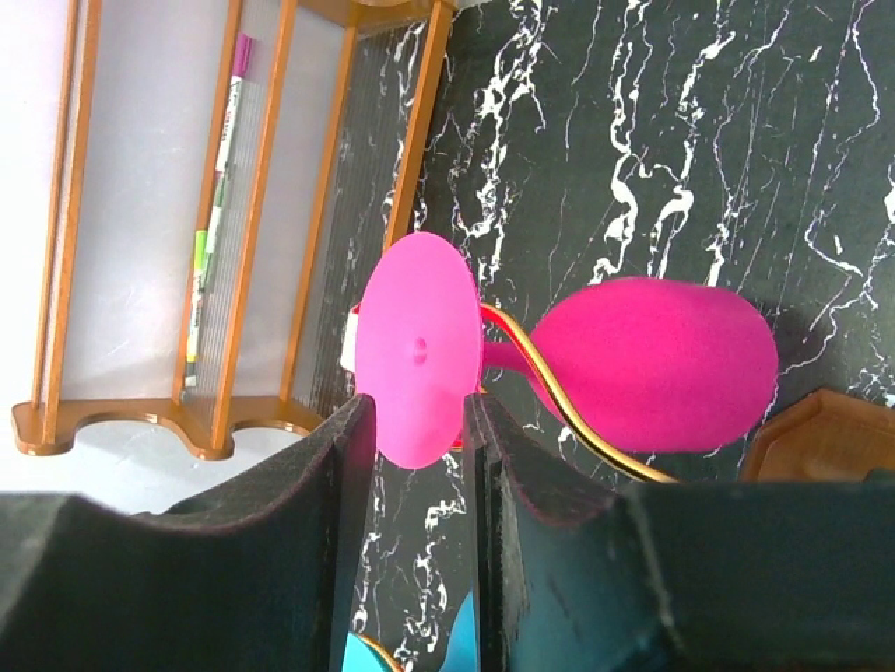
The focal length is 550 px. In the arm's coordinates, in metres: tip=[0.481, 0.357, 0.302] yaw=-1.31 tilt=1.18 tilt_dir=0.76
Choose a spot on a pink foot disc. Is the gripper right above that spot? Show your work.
Pink foot disc: at (417, 342)
Where the gripper would land: (455, 401)
Offset right in the picture ≈ -0.017 m
Offset up in the picture ≈ 0.018 m
Picture right, in the arm's axes = (cos(yaw), sin(yaw)) = (cos(-1.31), sin(-1.31)) = (0.258, -0.966)
Picture up, in the arm's axes = (-sin(yaw), cos(yaw)) = (0.966, 0.258)
Move = offset right × picture right + offset up × picture up = -0.017 × (0.258, -0.966) + 0.018 × (0.966, 0.258) = (0.013, 0.021) m
Target = tip + move = (0.481, 0.357) + (0.013, 0.021) = (0.494, 0.378) m
Distance to move = √(0.013² + 0.021²) = 0.025 m
Lined up (within 0.02 m)? 0.025 ≥ 0.02, so no
